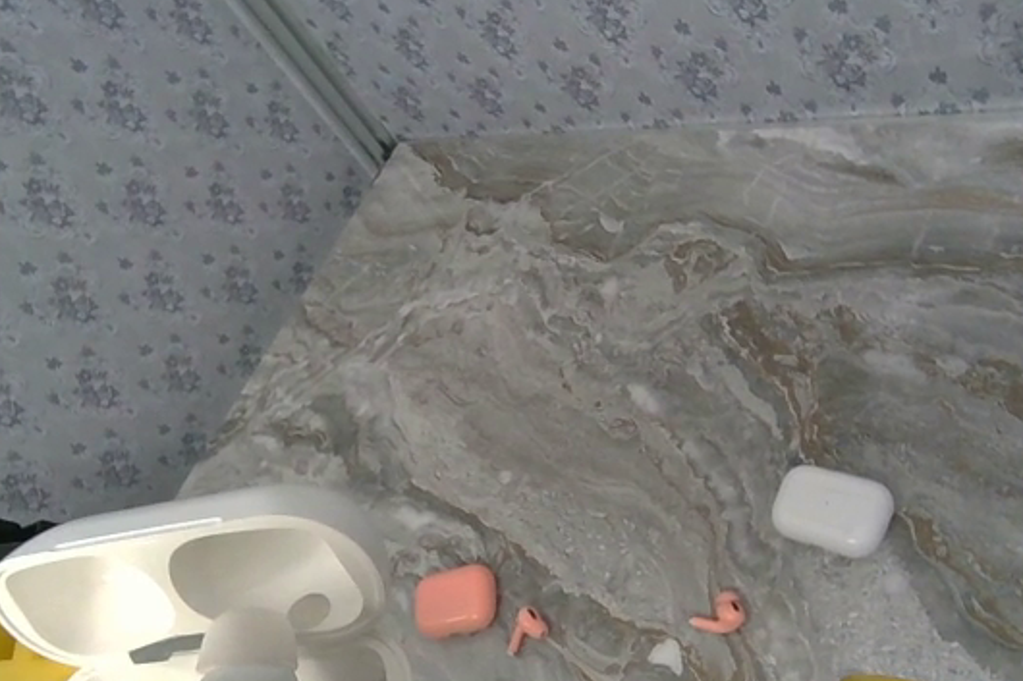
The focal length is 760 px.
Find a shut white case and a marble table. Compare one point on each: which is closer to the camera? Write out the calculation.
Shut white case: pixel (832, 510), depth ≈ 40.6 cm
Marble table: pixel (691, 354), depth ≈ 52.4 cm
Compare the depths: 40.6 < 52.4
Closer: shut white case
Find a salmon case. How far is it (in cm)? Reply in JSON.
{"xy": [456, 600], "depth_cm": 49.8}
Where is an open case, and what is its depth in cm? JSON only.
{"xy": [188, 585], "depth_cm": 9.6}
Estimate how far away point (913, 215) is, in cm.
49.1
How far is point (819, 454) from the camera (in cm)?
44.6
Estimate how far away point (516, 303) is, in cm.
63.5
